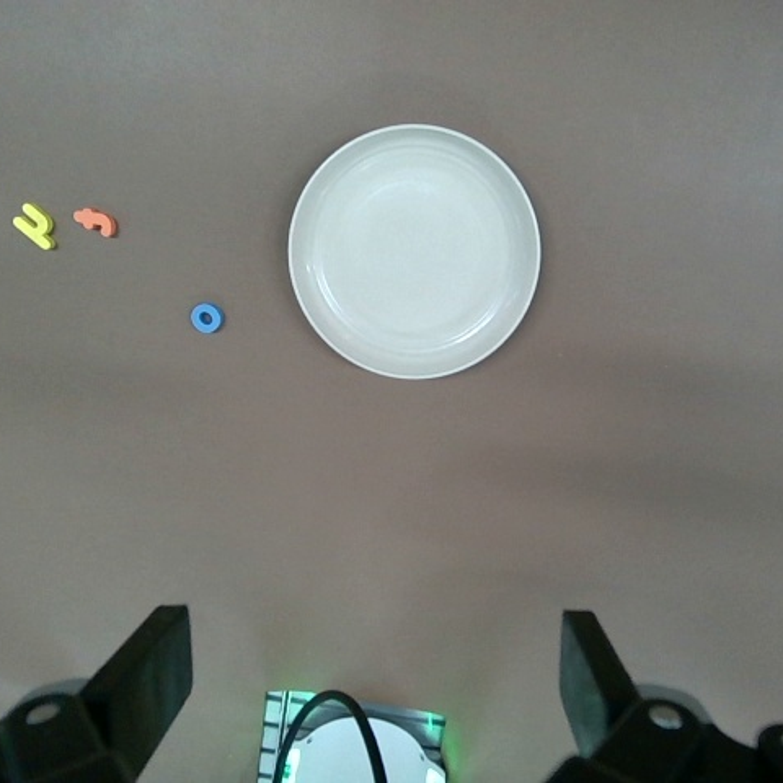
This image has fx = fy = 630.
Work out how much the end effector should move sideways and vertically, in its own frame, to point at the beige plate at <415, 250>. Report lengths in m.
Right by 0.008 m and up by 0.135 m.
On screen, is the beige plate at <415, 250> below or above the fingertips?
Above.
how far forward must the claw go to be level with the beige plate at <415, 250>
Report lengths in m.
Approximately 0.371 m.
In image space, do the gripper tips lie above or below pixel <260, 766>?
Above.
